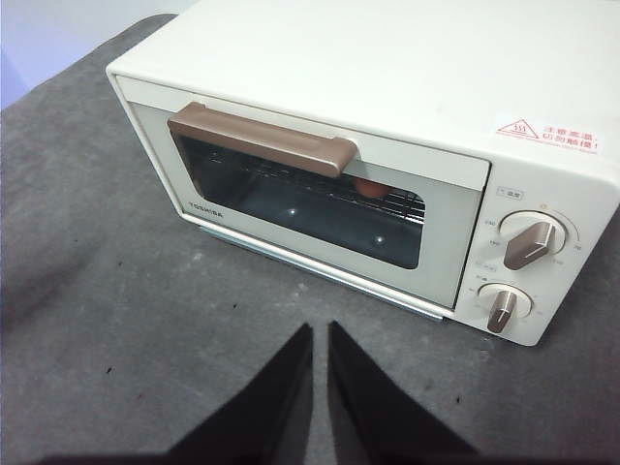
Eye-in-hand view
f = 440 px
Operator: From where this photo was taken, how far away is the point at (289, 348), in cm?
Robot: approx. 10.4 centimeters
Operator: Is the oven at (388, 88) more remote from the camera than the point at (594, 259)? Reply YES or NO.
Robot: NO
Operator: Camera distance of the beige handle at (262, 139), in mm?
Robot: approx. 282 millimeters
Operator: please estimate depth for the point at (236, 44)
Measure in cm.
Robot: approx. 34.2 centimeters
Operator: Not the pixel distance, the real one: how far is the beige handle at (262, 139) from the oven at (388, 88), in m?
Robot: approx. 0.088 meters
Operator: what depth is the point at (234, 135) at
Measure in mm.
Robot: approx. 289 millimeters
